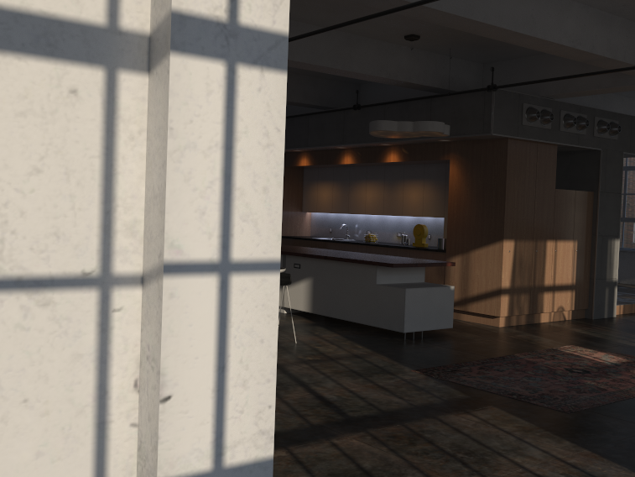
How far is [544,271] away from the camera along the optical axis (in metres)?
11.3

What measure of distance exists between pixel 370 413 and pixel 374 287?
3.86 m

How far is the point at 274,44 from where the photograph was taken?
2.28 metres

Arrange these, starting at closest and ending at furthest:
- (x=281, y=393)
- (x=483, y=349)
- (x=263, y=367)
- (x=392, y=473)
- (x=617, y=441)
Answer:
(x=263, y=367)
(x=392, y=473)
(x=617, y=441)
(x=281, y=393)
(x=483, y=349)

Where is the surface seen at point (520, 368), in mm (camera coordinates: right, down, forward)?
(2130, 1359, 7829)

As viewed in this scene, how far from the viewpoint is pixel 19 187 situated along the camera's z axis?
1963 millimetres

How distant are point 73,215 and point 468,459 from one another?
3591mm

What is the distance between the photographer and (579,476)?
4.63 m

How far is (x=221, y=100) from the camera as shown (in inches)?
85.6

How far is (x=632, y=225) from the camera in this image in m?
18.9

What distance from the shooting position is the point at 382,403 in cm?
620

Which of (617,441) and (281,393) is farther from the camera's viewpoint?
(281,393)

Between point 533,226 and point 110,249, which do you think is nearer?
point 110,249

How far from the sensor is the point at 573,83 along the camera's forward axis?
10.4 m

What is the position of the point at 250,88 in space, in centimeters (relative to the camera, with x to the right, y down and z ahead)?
(-20, -45, 223)

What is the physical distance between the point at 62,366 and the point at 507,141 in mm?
9342

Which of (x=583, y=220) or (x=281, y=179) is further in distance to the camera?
(x=583, y=220)

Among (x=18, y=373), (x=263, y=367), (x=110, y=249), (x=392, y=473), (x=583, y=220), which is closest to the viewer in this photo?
(x=18, y=373)

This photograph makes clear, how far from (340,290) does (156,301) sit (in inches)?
320

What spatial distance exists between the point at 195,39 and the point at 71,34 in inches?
13.2

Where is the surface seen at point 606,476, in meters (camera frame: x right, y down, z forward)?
(1.80, 1.48, 4.65)

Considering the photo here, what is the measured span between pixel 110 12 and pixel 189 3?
227mm

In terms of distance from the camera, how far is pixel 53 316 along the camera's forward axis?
204 centimetres
